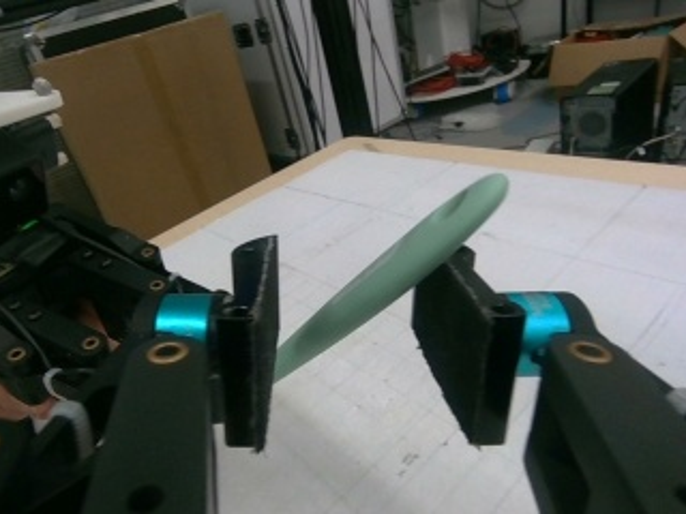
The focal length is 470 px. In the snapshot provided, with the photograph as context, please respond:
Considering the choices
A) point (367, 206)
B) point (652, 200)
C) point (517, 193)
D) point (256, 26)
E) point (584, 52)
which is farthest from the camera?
point (584, 52)

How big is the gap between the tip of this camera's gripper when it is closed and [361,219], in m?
0.399

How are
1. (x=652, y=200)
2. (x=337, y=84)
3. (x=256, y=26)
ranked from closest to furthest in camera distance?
(x=652, y=200)
(x=337, y=84)
(x=256, y=26)

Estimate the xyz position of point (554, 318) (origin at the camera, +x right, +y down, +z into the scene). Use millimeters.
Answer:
(34, 10, 79)

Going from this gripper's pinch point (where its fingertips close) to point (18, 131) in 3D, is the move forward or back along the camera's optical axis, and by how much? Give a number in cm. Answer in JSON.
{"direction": "forward", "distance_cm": 4.7}

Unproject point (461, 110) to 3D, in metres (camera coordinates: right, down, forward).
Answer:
(0.721, -0.900, 2.926)

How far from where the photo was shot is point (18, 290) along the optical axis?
160 millimetres

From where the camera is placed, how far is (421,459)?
0.252 metres

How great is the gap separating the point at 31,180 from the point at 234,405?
0.143 metres

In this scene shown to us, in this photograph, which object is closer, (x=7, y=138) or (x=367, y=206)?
(x=7, y=138)

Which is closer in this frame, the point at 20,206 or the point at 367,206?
the point at 20,206

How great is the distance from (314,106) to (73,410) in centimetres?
139.7

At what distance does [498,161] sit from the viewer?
0.558 meters

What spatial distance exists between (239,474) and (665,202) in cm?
39.8

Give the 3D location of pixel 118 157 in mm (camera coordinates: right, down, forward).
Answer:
(-854, -380, 1701)

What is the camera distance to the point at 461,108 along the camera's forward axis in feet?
9.773

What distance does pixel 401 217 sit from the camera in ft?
1.607

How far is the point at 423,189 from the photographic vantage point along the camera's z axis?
1.759 feet

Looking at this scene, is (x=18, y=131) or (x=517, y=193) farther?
(x=517, y=193)

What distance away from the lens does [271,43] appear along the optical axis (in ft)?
6.852

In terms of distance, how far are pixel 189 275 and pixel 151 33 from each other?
1532 mm

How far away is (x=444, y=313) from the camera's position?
91mm

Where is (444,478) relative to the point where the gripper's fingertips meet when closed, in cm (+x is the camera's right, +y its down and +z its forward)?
(5.3, 10.6, 12.8)

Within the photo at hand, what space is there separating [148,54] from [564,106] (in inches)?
58.01

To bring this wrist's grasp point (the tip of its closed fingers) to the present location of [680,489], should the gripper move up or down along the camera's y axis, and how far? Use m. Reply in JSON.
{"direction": "down", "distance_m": 0.017}

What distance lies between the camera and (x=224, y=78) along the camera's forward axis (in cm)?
186.9

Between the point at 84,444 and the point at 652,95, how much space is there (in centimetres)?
206.9
